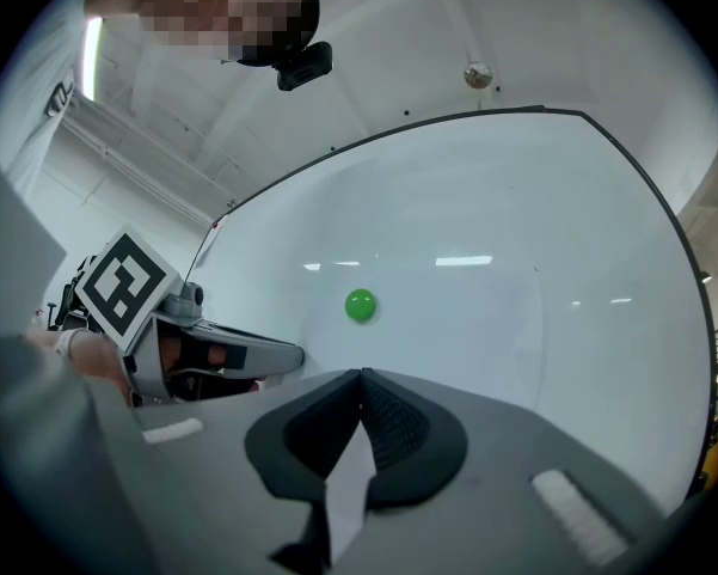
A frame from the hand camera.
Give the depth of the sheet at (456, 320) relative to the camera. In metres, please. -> 0.129
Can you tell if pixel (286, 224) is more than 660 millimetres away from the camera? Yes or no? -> no
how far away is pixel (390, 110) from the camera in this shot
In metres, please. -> 1.519
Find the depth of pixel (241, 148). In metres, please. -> 2.046
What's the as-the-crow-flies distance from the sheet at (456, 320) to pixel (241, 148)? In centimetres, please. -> 343.0
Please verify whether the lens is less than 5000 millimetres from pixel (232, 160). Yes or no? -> yes
